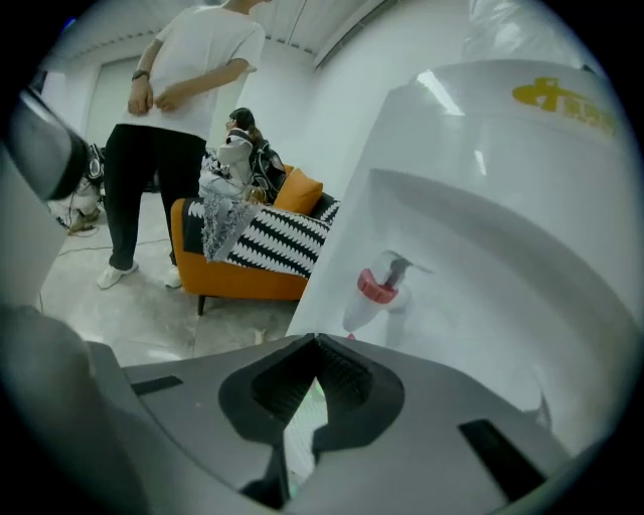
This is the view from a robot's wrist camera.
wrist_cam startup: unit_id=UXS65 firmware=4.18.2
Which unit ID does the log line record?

The log line records the unit ID UXS65.

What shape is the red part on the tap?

It is shaped like a short ring or band.

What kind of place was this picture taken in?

An indoor room with white walls

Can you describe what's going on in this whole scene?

A gripper is close to a large white appliance with a tap that has a red part on it. Behind it, a person in a white shirt and black pants stands near an orange sofa with a patterned cover, and another person with dark hair is seated further back. The view is rounded off by dark corners, as if through a fisheye lens.

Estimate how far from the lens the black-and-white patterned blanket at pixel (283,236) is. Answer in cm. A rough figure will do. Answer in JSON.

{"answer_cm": 52}

